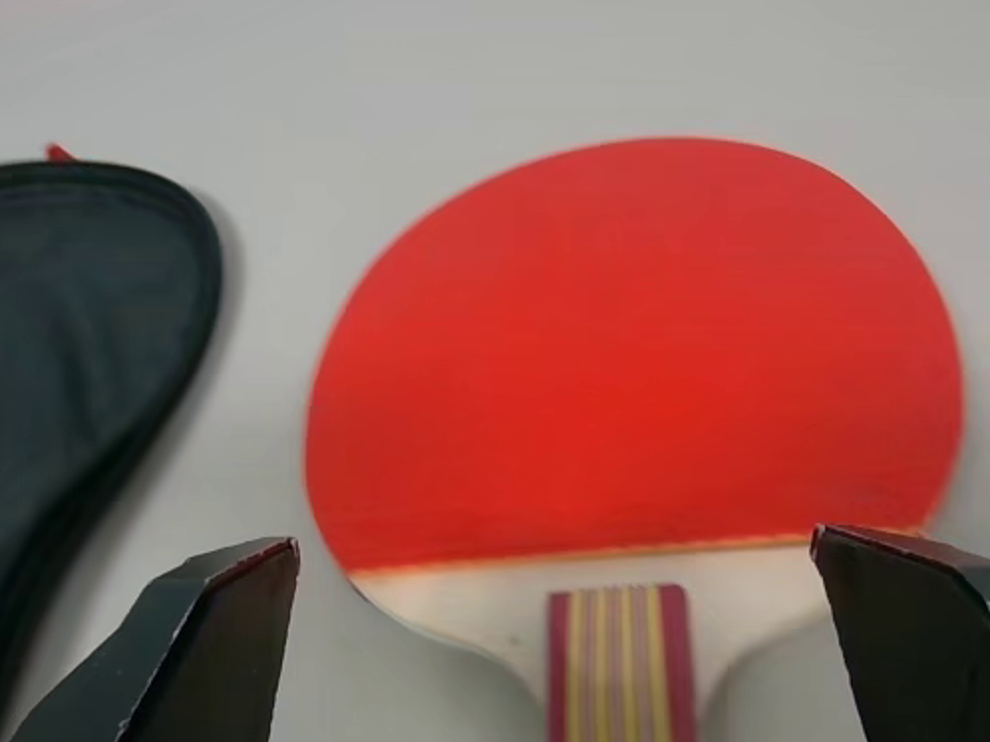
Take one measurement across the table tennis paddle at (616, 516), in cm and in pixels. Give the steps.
Actual span ≈ 12.8 cm
Edge pixels: (431, 633), (945, 311)
Apparent span = √((945 - 431)² + (633 - 311)²) = 607 px
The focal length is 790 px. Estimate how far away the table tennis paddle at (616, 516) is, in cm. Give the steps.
Depth = focal length · actual span / apparent span = 790 · 12.8 / 607 = 16.7 cm
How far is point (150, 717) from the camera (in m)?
0.062
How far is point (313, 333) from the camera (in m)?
0.230
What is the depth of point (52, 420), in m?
0.225
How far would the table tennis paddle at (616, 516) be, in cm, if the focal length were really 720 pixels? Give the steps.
Depth = focal length · actual span / apparent span = 720 · 12.8 / 607 = 15.2 cm
